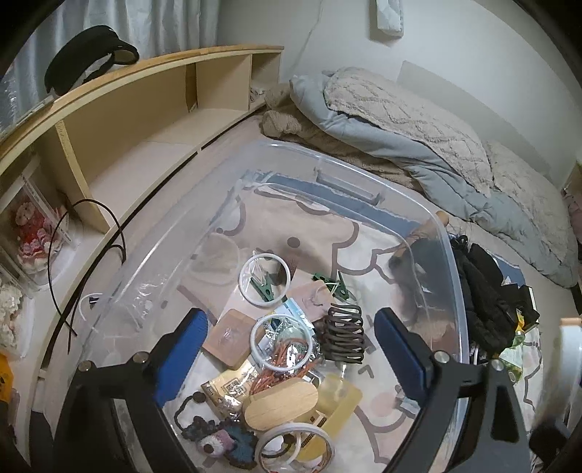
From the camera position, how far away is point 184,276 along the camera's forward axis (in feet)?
1.018

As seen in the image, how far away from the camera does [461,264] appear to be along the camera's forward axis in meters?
0.292

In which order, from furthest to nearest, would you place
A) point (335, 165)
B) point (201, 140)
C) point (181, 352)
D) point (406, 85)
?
1. point (406, 85)
2. point (201, 140)
3. point (335, 165)
4. point (181, 352)

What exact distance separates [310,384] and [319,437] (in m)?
0.065

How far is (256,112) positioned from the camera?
2.596ft

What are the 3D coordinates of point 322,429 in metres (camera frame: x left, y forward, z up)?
(-0.039, 0.197, -0.209)

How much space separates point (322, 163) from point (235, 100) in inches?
26.84

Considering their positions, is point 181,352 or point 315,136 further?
point 315,136

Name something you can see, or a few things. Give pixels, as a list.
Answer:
- red dress [31,233]

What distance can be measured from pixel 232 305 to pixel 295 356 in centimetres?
11.9

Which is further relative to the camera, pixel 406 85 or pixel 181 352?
pixel 406 85

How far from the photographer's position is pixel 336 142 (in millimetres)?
612

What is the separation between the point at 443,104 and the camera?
2.244 ft

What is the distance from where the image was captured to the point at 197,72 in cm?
60.9

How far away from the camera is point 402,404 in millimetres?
248

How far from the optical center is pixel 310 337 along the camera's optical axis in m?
0.284

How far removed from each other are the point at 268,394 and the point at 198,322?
0.542 ft

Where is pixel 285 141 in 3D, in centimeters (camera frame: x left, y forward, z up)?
(1.0, 66.2, 34.7)
